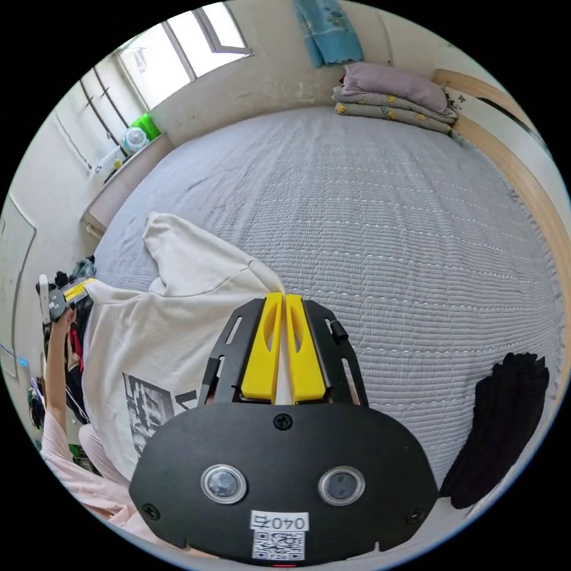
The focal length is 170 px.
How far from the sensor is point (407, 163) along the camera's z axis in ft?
0.898

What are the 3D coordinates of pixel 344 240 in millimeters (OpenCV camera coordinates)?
(87, -73, 229)

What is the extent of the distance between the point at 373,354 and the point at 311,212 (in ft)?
0.771

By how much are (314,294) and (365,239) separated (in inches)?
4.54

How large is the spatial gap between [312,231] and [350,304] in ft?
0.422

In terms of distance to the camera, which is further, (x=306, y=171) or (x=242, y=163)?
(x=242, y=163)

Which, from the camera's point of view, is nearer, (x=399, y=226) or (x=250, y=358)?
(x=250, y=358)

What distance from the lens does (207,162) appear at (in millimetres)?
516

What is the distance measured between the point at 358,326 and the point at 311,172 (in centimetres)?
33.6

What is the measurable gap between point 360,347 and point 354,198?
0.250 meters

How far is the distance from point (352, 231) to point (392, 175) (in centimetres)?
20.9

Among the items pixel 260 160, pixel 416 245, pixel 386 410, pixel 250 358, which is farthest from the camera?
pixel 260 160

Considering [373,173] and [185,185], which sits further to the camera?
[185,185]

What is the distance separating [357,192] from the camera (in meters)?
0.264

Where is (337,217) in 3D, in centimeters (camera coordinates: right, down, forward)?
(8.5, -11.7, 24.8)

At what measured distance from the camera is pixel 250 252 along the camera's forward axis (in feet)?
0.858

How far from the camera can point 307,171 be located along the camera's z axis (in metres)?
0.322

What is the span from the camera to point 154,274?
30.6cm

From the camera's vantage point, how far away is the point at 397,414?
0.129 m

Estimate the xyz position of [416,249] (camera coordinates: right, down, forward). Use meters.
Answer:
(0.194, -0.060, 0.197)

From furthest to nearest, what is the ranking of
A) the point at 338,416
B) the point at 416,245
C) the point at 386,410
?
the point at 416,245, the point at 386,410, the point at 338,416

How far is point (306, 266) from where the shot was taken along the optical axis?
227 millimetres

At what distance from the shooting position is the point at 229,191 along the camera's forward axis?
1.178 ft
